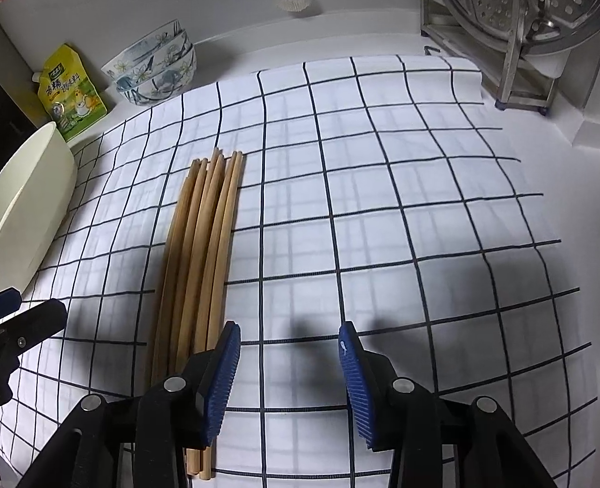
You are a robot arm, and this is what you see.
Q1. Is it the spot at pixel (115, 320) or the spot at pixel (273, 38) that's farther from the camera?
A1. The spot at pixel (273, 38)

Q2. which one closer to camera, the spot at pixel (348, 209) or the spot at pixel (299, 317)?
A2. The spot at pixel (299, 317)

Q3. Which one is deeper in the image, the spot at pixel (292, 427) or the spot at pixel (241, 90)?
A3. The spot at pixel (241, 90)

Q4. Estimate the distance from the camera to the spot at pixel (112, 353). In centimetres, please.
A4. Approximately 16.6 cm

